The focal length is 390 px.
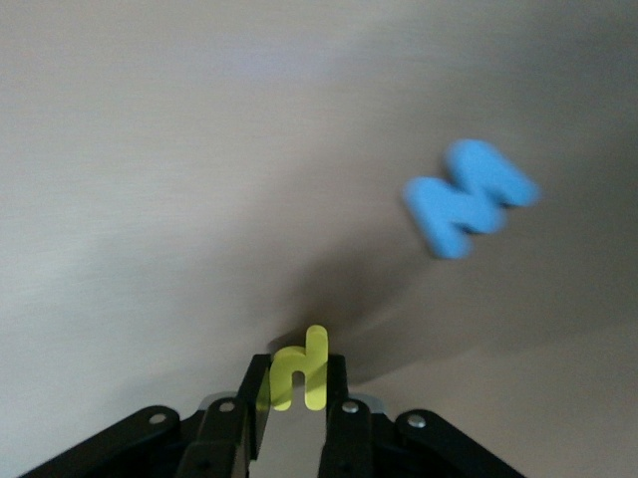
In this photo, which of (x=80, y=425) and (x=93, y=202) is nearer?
(x=93, y=202)

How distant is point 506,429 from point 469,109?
0.136 m

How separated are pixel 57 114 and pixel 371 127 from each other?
0.115 m

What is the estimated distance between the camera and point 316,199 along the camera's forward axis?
14.6cm

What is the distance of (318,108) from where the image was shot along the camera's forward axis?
5.40 inches

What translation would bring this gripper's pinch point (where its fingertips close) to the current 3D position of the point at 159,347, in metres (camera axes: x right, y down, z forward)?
(-0.059, -0.018, 0.000)

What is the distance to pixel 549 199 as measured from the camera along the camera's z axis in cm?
14.3

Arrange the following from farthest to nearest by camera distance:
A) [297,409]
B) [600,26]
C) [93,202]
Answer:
[297,409] > [93,202] > [600,26]

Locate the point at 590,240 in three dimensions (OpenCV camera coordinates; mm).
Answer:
(102, -1, 146)

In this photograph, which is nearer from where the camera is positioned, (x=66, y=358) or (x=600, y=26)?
(x=600, y=26)

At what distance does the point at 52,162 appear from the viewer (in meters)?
0.146

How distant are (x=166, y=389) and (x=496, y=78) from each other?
18.2 cm

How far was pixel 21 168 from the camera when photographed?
0.147m

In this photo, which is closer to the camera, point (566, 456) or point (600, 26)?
point (600, 26)

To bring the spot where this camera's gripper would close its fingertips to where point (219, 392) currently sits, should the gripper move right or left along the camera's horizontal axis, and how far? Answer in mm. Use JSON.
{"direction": "left", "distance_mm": 35}

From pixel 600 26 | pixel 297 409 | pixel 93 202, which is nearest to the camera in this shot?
pixel 600 26

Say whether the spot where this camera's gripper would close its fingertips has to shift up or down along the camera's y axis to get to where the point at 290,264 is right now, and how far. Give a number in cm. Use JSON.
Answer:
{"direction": "up", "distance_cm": 5.4}

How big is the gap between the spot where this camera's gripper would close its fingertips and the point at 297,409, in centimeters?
1.2

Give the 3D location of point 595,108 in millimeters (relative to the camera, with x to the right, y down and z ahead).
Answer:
(96, -47, 134)

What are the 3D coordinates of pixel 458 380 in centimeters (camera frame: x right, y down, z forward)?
(5.7, 5.8, 16.3)

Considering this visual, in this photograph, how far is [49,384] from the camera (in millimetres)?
172

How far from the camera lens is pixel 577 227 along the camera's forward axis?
145 millimetres

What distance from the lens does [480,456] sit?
9.5 centimetres

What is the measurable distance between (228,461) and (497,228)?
119 millimetres

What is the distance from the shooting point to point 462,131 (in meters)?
0.138

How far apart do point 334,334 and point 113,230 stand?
9.8 cm

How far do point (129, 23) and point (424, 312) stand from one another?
15.2 centimetres
